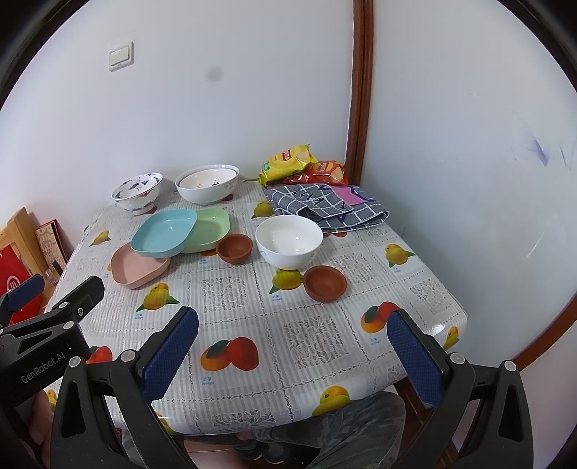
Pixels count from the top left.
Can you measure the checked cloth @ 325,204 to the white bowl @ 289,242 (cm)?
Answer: 17.0 centimetres
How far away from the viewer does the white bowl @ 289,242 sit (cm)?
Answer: 44.2 centimetres
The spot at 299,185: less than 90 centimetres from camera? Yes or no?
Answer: yes
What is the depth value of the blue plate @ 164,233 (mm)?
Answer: 427 millimetres
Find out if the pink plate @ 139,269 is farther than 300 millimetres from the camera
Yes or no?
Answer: yes
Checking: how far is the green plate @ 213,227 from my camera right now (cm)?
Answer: 50.3 centimetres
